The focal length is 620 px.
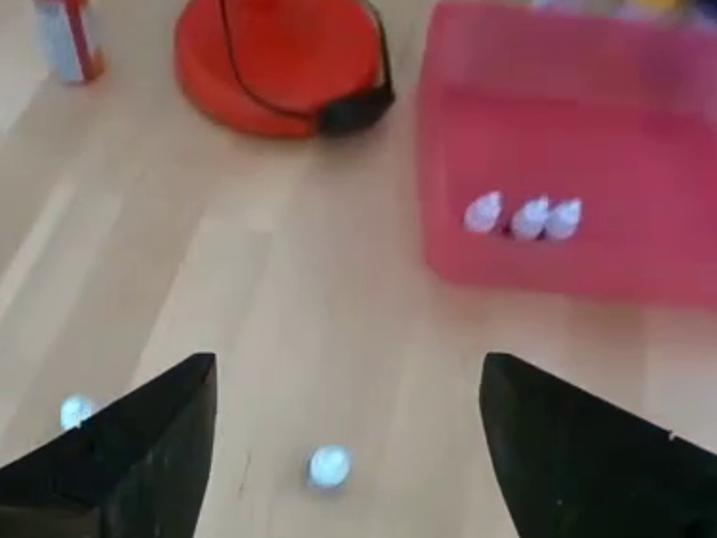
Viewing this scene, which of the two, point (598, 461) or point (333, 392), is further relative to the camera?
point (333, 392)

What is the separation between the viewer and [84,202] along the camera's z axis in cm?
36.3

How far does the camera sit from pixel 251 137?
16.27 inches

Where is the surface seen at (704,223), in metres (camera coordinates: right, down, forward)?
(0.236, -0.031, 0.456)

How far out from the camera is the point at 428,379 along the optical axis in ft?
1.168

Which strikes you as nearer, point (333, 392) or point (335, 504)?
point (335, 504)

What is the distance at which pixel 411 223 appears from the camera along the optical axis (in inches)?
15.98

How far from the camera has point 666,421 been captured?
37.5 centimetres

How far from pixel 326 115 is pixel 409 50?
132 mm

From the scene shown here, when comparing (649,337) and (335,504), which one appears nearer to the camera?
(335,504)

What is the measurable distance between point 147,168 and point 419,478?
24.9 centimetres

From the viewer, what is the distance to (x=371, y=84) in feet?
1.408

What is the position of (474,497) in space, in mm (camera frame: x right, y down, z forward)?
(59, 119, 329)

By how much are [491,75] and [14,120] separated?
336 mm

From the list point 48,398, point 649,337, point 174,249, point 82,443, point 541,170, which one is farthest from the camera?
point 541,170

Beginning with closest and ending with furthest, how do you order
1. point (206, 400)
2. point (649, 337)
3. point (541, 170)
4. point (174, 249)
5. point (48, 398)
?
point (206, 400), point (48, 398), point (174, 249), point (649, 337), point (541, 170)

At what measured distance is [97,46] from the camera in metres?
0.396

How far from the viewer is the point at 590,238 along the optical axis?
429mm

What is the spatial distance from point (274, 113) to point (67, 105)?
14.2cm

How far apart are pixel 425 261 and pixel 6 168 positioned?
0.886 feet

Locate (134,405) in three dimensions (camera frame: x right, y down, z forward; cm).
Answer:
(-3.0, 1.8, 7.8)

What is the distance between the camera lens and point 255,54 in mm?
408

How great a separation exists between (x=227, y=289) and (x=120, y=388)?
82 mm
